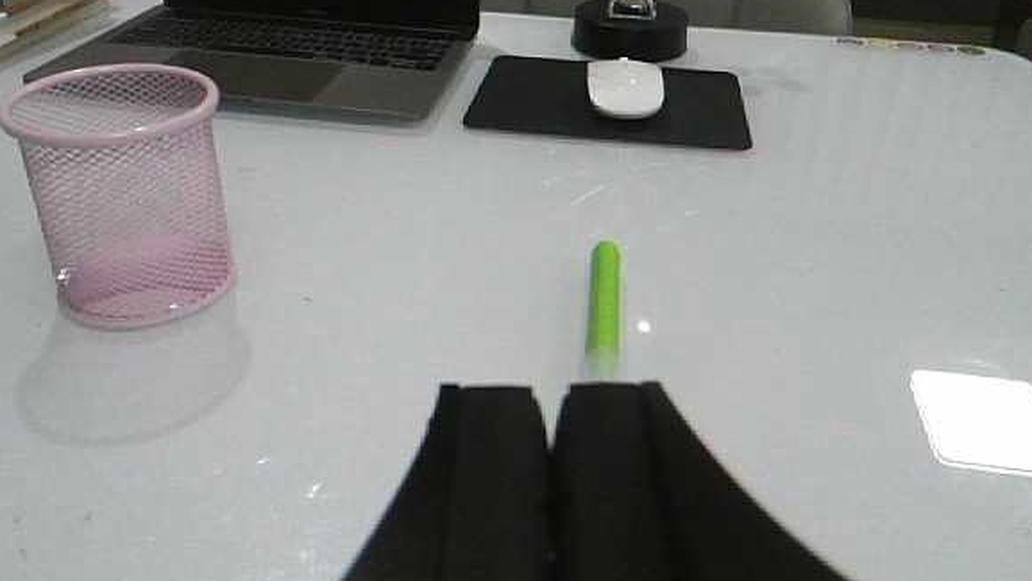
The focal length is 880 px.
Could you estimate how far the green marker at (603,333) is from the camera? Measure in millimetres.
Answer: 399 millimetres
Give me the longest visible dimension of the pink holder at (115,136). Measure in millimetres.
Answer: 126 millimetres
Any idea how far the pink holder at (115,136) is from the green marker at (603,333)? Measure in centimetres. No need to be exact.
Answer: 22 centimetres
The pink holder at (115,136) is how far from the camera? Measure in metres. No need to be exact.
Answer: 0.37 metres
